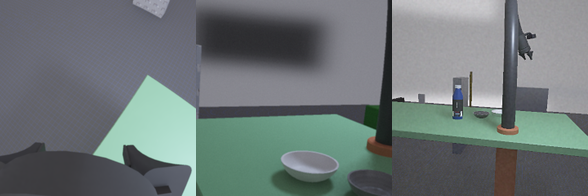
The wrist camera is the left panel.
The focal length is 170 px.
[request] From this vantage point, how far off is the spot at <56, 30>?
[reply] 1.62 meters
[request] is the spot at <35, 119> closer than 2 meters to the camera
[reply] yes
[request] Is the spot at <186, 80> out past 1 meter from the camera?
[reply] yes
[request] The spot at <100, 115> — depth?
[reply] 1.36 meters
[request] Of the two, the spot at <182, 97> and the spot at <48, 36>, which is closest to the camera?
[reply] the spot at <182, 97>
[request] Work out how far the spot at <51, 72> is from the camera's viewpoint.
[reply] 1.48 meters
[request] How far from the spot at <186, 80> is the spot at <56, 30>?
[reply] 1.40 meters
